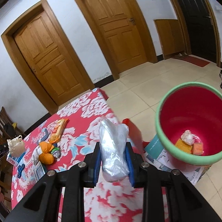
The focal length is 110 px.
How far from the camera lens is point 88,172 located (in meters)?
0.070

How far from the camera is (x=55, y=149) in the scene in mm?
246

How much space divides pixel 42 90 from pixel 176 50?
9.460 feet

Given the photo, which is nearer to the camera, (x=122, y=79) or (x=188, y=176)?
(x=188, y=176)

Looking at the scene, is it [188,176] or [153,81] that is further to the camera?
[153,81]

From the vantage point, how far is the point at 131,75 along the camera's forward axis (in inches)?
67.71

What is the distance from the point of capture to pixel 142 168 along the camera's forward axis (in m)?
0.069

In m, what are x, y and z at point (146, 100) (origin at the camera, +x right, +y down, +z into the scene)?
(0.390, -0.124, 1.123)

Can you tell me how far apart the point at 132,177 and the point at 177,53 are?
8.515 ft

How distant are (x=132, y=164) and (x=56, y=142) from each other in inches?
11.65

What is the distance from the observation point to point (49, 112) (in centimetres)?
174.5

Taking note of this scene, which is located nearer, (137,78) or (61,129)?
(61,129)

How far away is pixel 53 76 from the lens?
5.465 ft

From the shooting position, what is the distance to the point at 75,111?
1.266ft

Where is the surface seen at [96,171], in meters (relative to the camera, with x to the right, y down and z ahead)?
(-0.012, 0.048, 0.073)

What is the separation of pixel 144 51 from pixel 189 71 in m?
1.018

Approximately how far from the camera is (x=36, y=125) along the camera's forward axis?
178.7 centimetres
